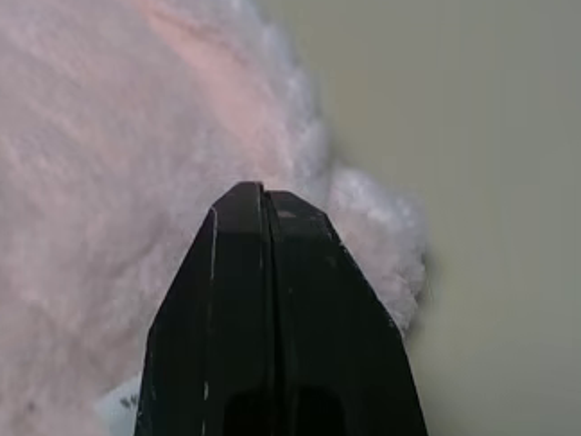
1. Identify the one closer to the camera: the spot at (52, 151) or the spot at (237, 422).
The spot at (237, 422)
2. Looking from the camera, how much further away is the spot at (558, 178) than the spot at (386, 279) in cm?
Approximately 4 cm
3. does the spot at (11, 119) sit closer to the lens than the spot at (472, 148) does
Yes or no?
Yes
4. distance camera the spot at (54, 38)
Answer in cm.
Approximately 13 cm
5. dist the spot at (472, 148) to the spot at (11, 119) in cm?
Approximately 11 cm
